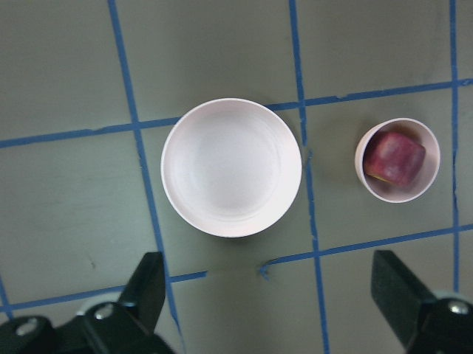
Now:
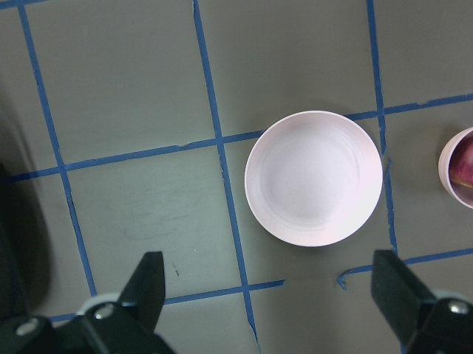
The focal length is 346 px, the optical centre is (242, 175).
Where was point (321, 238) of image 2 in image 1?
[243, 229]
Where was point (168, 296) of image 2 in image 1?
[82, 290]
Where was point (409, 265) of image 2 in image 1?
[328, 255]
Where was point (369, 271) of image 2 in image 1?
[293, 262]
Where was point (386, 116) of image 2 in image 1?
[306, 107]
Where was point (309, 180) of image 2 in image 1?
[230, 170]
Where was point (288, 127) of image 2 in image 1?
[208, 115]
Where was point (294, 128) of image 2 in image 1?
[214, 116]
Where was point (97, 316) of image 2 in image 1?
on the gripper
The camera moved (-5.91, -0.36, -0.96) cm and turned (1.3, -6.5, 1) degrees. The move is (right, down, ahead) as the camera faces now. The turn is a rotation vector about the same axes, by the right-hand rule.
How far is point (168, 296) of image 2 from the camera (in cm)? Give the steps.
Same point in image 1: (82, 290)
Lens distortion: small
Corrected for the turn = (82, 290) rotated by (-1.3, 6.5, -1) degrees = (128, 296)
Parallax in x = 128 - 168 = -40 px
Pixels from centre = 128 - 242 = -114 px
Depth = (focal length * move right - pixels from centre * move ahead) / parallax = (346 * (-5.91) - (-114) * (-0.96)) / (-40) = (-2044.86 - 109.44) / (-40) = -2154.3 / (-40) = 53.9 cm
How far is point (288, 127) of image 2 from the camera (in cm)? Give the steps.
Same point in image 1: (208, 115)
Lens distortion: small
Corrected for the turn = (208, 115) rotated by (-1.3, 6.5, -1) degrees = (246, 124)
Parallax in x = 246 - 288 = -42 px
Pixels from centre = 246 - 242 = 4 px
Depth = (focal length * move right - pixels from centre * move ahead) / parallax = (346 * (-5.91) - 4 * (-0.96)) / (-42) = (-2044.86 - (-3.84)) / (-42) = -2041.02 / (-42) = 48.6 cm
